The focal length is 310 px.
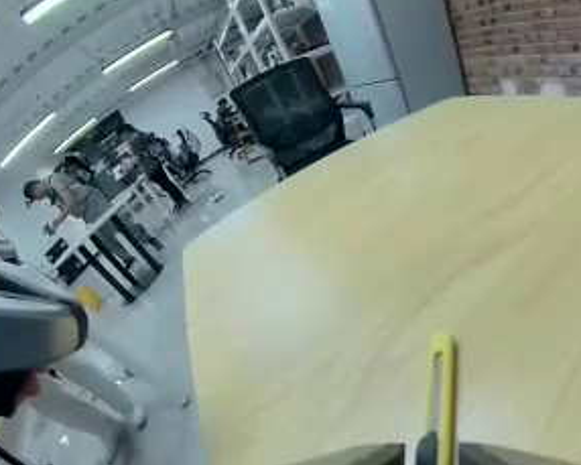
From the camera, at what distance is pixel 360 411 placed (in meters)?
0.13

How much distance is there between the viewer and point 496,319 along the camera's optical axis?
120 mm

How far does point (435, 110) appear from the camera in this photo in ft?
1.66

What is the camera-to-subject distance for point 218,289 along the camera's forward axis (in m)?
0.32

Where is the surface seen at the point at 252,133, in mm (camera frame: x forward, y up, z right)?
(1656, 499, -204)

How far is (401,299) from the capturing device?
0.557ft

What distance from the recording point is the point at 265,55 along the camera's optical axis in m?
3.24

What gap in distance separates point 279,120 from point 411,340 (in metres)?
1.63

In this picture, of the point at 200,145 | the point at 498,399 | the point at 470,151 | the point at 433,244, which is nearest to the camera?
the point at 498,399

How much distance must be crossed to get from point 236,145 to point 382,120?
14.151 feet

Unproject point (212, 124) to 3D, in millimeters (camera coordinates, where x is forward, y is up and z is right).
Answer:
(5568, 1799, -1375)

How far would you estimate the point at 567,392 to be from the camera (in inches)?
2.85

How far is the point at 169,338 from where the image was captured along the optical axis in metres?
1.95

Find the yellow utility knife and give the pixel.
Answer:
(431, 449)

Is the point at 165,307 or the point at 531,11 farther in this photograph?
the point at 165,307

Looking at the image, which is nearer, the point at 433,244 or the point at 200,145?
the point at 433,244

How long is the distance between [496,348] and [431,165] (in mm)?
243

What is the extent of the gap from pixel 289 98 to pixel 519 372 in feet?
5.64
